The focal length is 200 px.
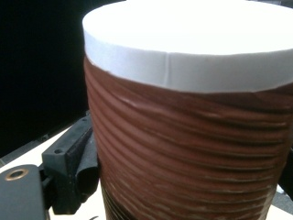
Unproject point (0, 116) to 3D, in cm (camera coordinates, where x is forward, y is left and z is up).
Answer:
(101.7, 70.4, -3.3)

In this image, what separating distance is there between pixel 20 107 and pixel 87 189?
1.191 metres

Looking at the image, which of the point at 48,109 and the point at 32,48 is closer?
the point at 32,48

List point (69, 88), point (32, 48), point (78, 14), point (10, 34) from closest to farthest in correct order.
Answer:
point (10, 34), point (32, 48), point (78, 14), point (69, 88)

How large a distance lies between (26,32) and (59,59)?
0.216 metres

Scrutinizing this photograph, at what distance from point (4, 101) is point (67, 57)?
0.411m

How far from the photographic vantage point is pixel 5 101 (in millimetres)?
1018

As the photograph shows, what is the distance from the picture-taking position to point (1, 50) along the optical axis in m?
0.942

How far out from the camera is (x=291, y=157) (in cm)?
6.9

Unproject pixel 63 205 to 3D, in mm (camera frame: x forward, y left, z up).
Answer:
(70, 28, -33)

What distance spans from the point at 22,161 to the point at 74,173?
2.142 feet

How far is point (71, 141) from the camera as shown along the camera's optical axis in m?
0.073

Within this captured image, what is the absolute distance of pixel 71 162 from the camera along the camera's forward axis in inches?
2.64

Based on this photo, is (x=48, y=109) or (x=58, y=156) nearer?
(x=58, y=156)

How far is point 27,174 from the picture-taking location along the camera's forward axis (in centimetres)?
6.4

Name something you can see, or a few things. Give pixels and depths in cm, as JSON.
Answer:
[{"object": "ribbed brown wall", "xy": [199, 156], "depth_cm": 4.8}]

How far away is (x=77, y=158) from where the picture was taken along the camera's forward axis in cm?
7.1

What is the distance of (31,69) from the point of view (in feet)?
3.525
